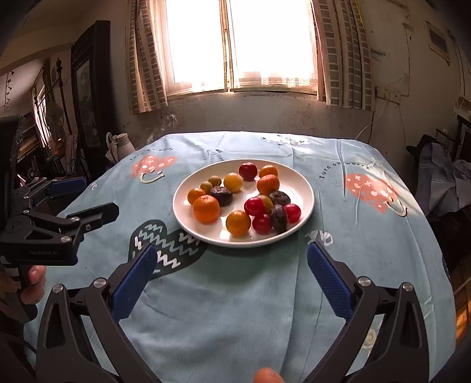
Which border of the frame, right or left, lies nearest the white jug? left
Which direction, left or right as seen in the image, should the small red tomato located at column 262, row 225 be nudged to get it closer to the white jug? left
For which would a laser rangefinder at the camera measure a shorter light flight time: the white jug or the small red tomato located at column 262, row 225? the small red tomato
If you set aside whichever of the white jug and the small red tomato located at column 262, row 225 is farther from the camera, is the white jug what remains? no
